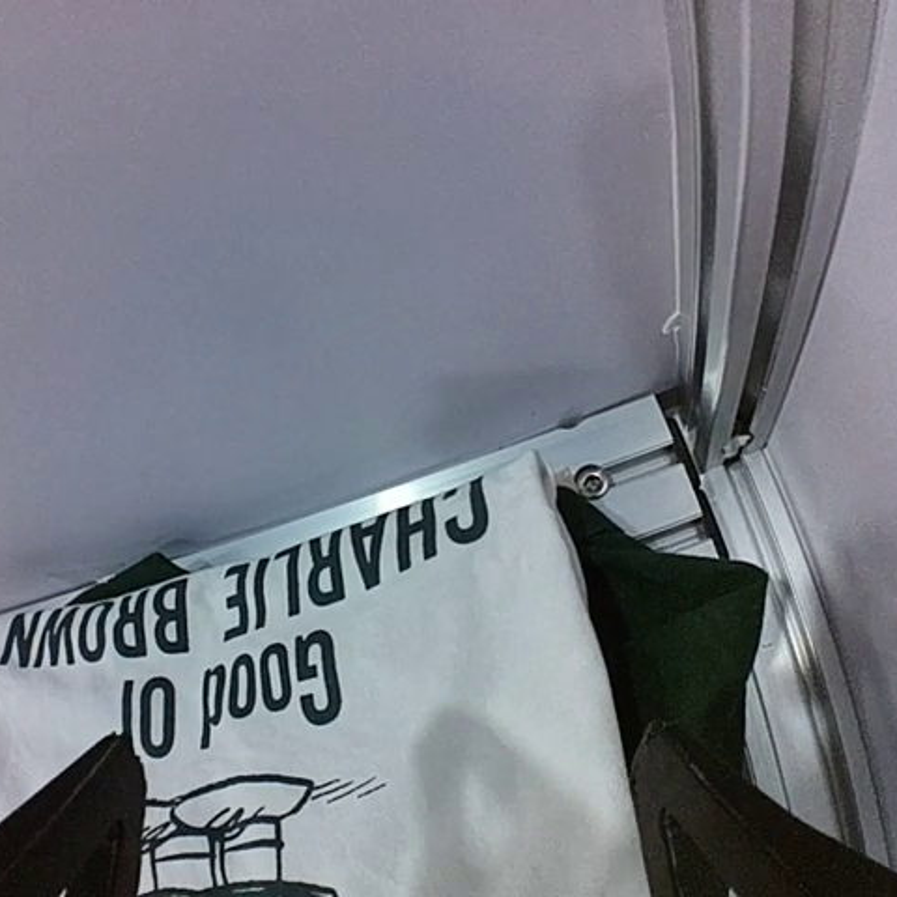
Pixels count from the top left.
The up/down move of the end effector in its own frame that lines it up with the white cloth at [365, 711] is 52 mm down.
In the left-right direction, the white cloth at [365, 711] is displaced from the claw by 6 mm to the left.
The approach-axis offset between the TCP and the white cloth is 61 mm.
